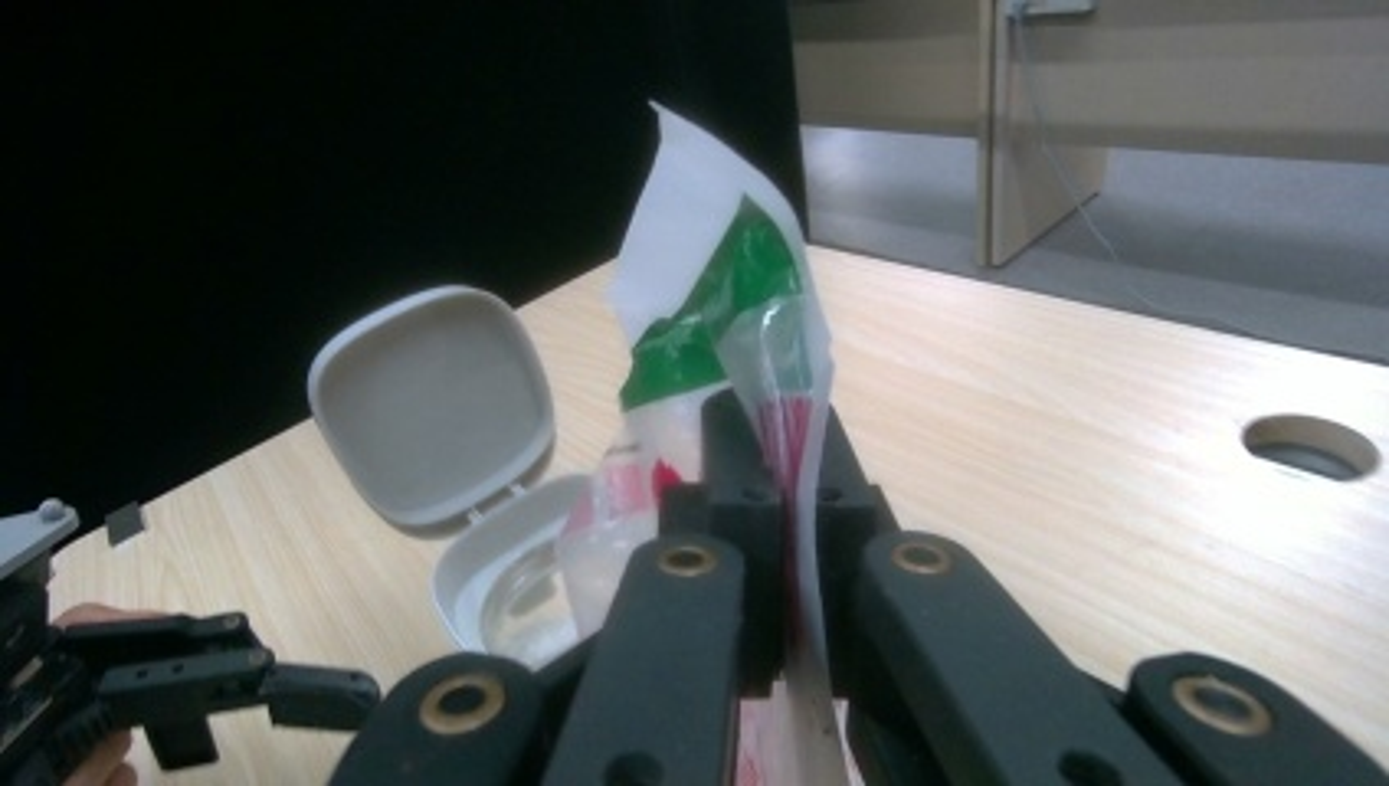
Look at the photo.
The breadth of the white lid located at 430,407 is about 71 mm.
